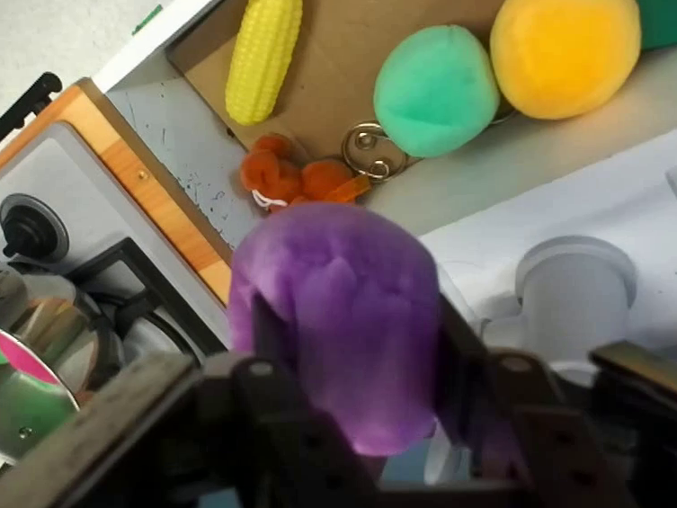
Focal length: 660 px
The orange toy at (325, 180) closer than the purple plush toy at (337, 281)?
nope
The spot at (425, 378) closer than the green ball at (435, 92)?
yep
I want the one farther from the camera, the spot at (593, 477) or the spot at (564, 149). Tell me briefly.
The spot at (564, 149).
